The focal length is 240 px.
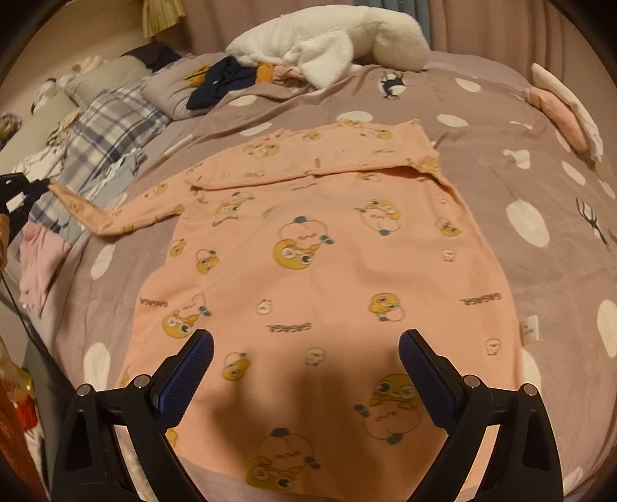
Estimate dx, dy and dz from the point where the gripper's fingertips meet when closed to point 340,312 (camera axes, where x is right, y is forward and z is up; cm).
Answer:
(2.2, 3.7, 0.3)

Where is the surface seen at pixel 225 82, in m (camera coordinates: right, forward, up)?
(-0.241, 0.514, 0.534)

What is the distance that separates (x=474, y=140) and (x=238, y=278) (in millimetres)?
402

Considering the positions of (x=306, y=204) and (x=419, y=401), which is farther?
(x=306, y=204)

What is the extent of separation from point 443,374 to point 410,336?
3.0 cm

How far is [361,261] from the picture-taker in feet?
0.593

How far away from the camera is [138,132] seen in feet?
1.749

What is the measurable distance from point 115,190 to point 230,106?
33.7cm

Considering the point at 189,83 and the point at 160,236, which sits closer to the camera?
the point at 160,236

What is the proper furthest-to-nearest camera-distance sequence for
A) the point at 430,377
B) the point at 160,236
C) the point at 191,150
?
the point at 191,150, the point at 160,236, the point at 430,377

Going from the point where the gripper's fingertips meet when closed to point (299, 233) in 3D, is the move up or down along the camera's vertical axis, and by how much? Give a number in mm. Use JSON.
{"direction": "up", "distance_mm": 63}

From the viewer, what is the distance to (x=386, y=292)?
0.169m

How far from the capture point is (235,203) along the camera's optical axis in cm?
27.0

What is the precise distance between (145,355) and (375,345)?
196mm

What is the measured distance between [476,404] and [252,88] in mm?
652

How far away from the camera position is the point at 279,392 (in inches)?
5.45

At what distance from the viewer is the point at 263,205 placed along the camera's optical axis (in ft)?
0.842

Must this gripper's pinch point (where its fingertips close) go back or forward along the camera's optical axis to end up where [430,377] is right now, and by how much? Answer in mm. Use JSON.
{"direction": "back", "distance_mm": 53}

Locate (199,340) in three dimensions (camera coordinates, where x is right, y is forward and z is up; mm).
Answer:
(-49, 96, -34)

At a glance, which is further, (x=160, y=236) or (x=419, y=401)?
(x=160, y=236)

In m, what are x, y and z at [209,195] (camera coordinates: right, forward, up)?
(-0.134, 0.297, 0.095)

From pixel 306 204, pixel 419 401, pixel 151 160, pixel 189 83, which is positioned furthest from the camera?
pixel 189 83

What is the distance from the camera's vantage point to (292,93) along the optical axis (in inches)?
17.59

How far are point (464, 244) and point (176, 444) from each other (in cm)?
28.6

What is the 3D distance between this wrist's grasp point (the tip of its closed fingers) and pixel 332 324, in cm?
3.7

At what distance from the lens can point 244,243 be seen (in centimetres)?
19.6

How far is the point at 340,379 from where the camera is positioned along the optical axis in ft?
0.455
